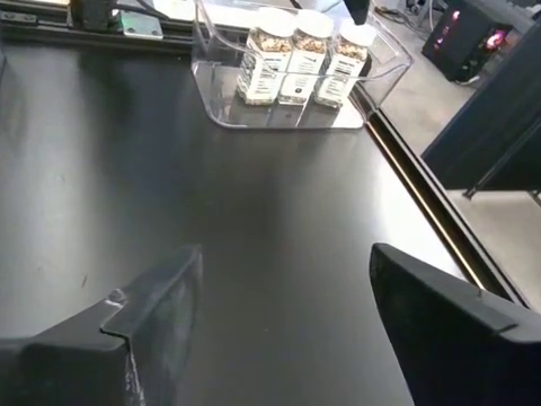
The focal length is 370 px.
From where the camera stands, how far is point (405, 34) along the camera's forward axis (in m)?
3.31

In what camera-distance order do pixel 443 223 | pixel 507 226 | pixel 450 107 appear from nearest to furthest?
pixel 443 223 → pixel 507 226 → pixel 450 107

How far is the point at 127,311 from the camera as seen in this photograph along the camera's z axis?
66 mm

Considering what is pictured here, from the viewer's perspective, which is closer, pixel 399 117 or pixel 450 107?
pixel 399 117

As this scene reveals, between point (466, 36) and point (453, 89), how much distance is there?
389 millimetres

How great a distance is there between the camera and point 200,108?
44.4cm

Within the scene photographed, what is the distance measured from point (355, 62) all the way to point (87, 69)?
13.15 inches

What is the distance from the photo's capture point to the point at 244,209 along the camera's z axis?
362mm

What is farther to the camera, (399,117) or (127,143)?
(399,117)

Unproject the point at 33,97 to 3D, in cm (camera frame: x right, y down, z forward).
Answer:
(-25.1, -11.2, 37.7)

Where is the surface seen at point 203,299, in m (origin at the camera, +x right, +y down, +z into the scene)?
(-0.053, 0.076, 0.290)

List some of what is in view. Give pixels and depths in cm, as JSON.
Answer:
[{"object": "white-lidded spice jars", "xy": [309, 59], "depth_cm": 45.0}]

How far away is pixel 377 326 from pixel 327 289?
0.05 metres

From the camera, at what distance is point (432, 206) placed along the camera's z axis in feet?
1.46

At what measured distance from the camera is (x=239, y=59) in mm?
442

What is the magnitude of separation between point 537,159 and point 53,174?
7.053 feet

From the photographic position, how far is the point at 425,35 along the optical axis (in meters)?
3.39

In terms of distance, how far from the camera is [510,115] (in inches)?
58.28
